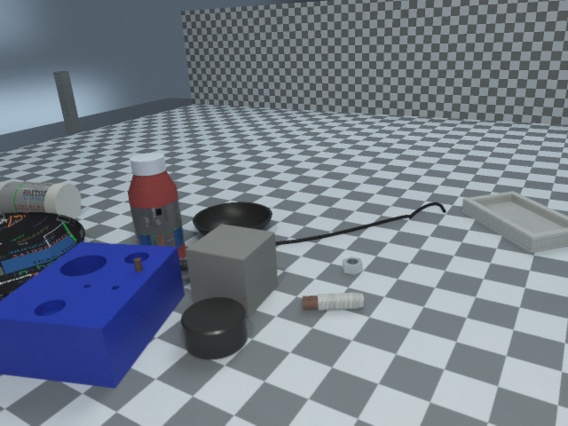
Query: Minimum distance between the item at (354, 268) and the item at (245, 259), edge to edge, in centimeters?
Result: 6.1
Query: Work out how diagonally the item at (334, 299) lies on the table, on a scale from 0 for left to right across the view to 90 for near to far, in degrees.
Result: 0
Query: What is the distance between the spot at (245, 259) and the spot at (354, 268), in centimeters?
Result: 11.3
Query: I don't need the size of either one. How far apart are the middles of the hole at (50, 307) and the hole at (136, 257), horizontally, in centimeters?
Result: 7.6
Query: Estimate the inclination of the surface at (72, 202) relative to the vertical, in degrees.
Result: 0
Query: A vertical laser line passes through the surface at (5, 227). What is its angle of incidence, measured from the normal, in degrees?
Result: 25
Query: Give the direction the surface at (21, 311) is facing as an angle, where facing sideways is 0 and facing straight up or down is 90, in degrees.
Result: 90
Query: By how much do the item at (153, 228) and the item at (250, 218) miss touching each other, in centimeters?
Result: 1.5
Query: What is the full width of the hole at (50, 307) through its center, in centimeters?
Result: 1.9
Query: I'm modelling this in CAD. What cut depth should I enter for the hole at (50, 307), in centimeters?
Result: 0.8
